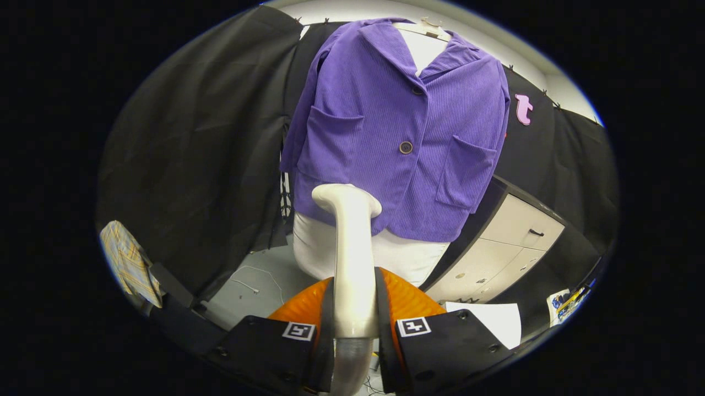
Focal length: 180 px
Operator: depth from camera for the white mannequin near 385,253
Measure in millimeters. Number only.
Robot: 396
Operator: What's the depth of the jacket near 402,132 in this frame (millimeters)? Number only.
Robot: 279
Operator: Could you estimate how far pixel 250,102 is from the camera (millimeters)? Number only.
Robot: 628
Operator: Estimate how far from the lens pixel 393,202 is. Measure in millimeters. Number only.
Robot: 321
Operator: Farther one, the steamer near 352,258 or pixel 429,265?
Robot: pixel 429,265
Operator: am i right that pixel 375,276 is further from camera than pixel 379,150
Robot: no
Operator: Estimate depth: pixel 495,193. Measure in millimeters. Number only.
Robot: 340
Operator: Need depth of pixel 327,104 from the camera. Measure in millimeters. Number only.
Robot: 270
